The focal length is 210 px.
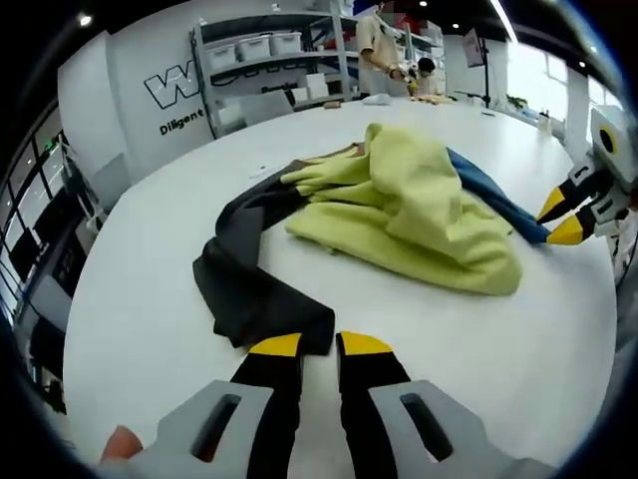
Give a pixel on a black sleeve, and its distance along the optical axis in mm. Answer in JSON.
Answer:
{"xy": [249, 289], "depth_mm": 145}

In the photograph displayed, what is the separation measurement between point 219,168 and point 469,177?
46.9 cm

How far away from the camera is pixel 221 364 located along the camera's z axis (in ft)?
0.375

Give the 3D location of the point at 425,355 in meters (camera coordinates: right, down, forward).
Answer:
(0.062, 0.071, 0.104)

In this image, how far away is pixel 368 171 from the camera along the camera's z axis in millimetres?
191

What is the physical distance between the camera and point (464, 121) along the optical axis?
22.08 inches

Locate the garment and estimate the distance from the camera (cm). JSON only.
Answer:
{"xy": [399, 215], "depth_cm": 13.9}

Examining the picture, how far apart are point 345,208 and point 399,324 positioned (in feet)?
0.367

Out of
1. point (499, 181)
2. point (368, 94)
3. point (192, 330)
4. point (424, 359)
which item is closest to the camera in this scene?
point (424, 359)

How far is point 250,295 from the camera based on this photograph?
142mm

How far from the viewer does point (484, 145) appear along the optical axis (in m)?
0.361

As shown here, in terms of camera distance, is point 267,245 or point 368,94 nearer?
point 267,245

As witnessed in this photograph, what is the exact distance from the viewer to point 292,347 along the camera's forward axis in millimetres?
89

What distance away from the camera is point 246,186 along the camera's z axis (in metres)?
0.308

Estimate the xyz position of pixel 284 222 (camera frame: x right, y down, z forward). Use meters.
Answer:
(-0.041, -0.018, 0.220)

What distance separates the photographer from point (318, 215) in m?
0.199

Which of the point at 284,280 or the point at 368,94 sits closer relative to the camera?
the point at 284,280

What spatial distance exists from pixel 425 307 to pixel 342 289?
0.061m

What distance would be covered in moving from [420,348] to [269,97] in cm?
195.0
